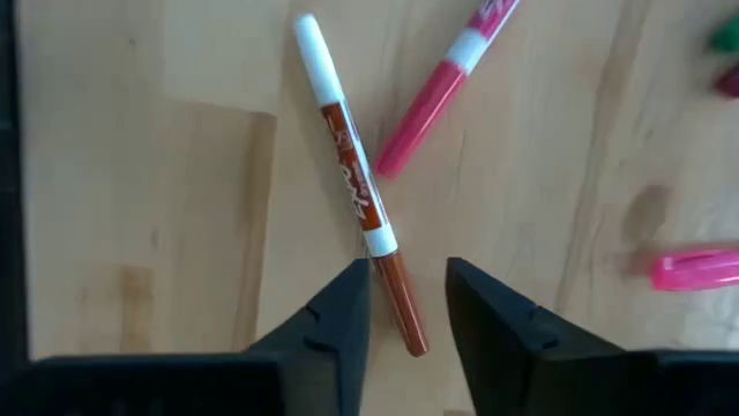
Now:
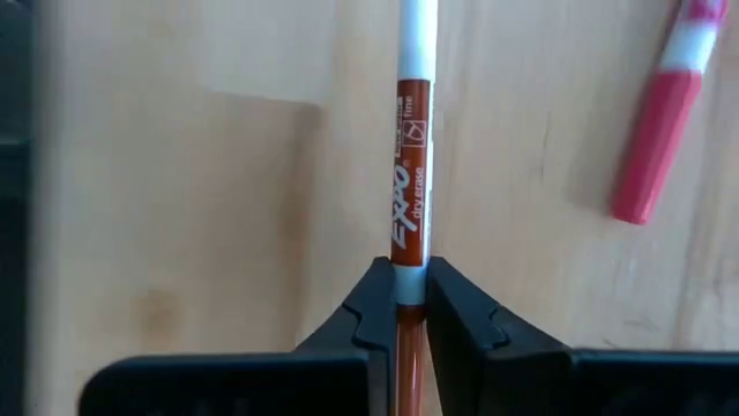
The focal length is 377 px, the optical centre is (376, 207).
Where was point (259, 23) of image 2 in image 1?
[215, 37]
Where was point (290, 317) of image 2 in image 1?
[247, 293]
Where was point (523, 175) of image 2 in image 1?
[444, 179]
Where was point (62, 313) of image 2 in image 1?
[41, 290]
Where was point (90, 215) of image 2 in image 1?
[62, 205]
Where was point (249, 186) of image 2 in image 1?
[210, 183]
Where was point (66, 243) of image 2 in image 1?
[40, 229]
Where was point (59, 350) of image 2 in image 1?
[40, 322]
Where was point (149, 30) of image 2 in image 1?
[110, 37]
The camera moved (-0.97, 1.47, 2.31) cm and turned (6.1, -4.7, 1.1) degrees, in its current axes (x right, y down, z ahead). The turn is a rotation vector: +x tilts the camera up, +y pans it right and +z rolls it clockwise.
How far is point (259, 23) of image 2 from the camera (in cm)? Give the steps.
Match in image 1: (215, 37)
Lens distortion: small
Without the rotation = (215, 37) rotated by (-6.1, 4.7, -1.1) degrees = (253, 90)
Disparity in y = 90 - 23 = 67 px
Pixels from centre = 90 - 207 = -117 px
Depth = (focal length * move down - pixels from centre * move ahead) / disparity = (377 * 1.47 - (-117) * 2.31) / 67 = (554.19 - (-270.27)) / 67 = 824.46 / 67 = 12.3 cm
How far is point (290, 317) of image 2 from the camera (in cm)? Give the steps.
Match in image 1: (247, 293)
Lens distortion: small
Without the rotation = (247, 293) rotated by (-6.1, 4.7, -1.1) degrees = (279, 336)
Disparity in y = 336 - 317 = 19 px
Pixels from centre = 336 - 207 = 129 px
Depth = (focal length * move down - pixels from centre * move ahead) / disparity = (377 * 1.47 - 129 * 2.31) / 19 = (554.19 - 297.99) / 19 = 256.2 / 19 = 13.5 cm
